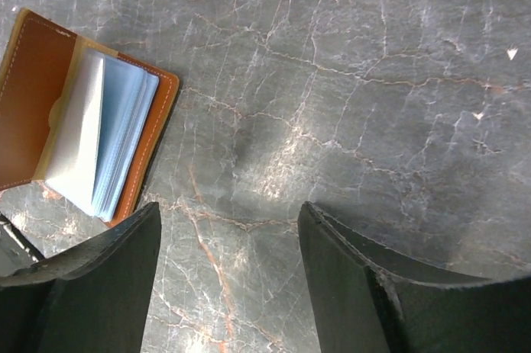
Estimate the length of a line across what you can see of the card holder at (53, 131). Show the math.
Physical size ≈ 9.6 cm
Edge pixels: (17, 185), (83, 37)
Size in pixels = √((83 - 17)² + (185 - 37)²) = 162 px
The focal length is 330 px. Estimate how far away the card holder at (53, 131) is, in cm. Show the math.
Depth = focal length · physical size / size in pixels = 330 · 9.6 / 162 = 19.6 cm
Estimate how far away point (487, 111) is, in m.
0.12
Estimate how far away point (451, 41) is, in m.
0.13
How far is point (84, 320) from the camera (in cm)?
7.2
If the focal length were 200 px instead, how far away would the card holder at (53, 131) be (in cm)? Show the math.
Depth = focal length · physical size / size in pixels = 200 · 9.6 / 162 = 11.9 cm
